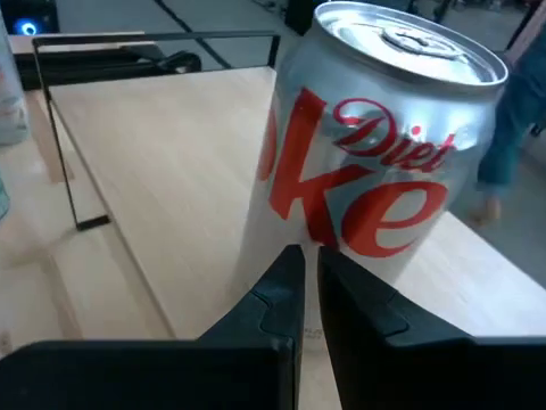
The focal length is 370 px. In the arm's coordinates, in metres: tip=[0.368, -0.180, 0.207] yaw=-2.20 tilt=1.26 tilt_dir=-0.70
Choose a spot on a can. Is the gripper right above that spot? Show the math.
Can: pixel (378, 171)
Going straight down, the gripper lands at: (280, 374)
Offset right in the image: about 0.011 m
Offset up in the image: about 0.014 m
Image right, in the arm's axes = (cos(yaw), sin(yaw)) = (cos(-2.20), sin(-2.20)) = (-0.589, -0.808)
Image up, in the arm's axes = (-sin(yaw), cos(yaw)) = (0.808, -0.589)
Move = offset right * image right + offset up * image up = 0.011 * (-0.589, -0.808) + 0.014 * (0.808, -0.589) = (0.005, -0.017) m
New position = tip + move = (0.368, -0.180) + (0.005, -0.017) = (0.373, -0.197) m
Length of the move = sqrt(0.005^2 + (-0.017)^2) = 0.018 m
Lined up (within 0.02 m)? 0.018 < 0.02, so yes
